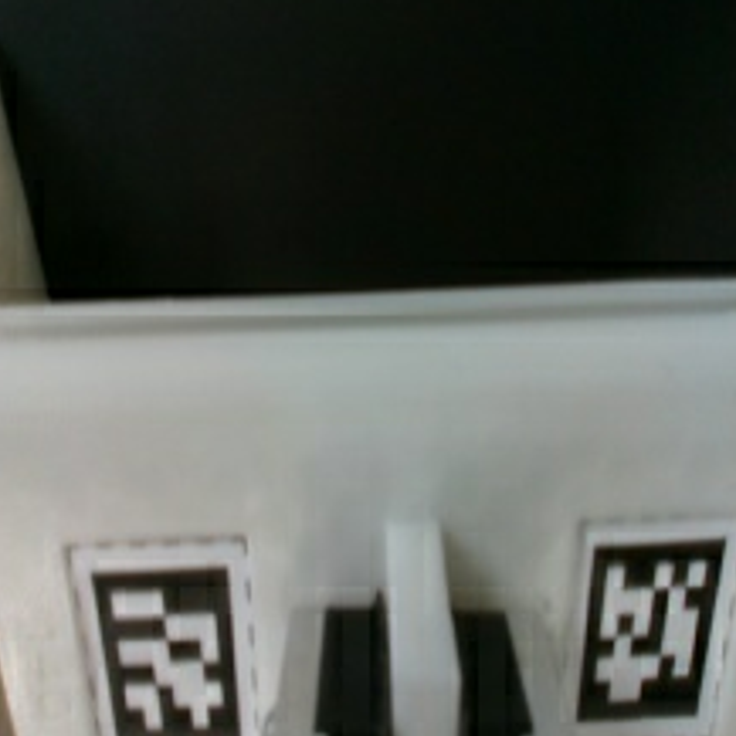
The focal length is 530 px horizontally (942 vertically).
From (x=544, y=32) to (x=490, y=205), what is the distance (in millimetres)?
24

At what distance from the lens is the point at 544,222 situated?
0.412ft

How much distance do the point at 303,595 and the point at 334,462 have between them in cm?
1.3

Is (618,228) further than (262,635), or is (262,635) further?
(618,228)

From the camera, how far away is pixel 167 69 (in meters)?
0.13

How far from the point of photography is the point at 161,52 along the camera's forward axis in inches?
4.96

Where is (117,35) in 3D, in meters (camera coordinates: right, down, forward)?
(-0.059, -0.044, 0.126)

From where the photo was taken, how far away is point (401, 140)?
0.409 feet

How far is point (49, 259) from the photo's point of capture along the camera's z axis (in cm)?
14.1

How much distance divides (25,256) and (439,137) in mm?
104

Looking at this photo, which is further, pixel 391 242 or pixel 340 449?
pixel 391 242

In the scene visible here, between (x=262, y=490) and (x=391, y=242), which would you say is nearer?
(x=262, y=490)

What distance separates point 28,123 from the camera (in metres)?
0.13

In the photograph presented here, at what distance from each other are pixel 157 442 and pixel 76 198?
0.280ft

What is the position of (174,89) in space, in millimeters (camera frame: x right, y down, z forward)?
(-46, -37, 128)

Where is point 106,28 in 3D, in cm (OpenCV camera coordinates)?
(-6.1, -4.4, 12.6)

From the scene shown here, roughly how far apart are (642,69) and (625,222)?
1.9 centimetres

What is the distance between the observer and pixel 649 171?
0.396ft

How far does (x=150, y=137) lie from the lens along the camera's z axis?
0.13 m

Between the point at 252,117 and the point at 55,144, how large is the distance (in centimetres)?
5.0

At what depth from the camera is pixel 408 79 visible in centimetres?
12.1
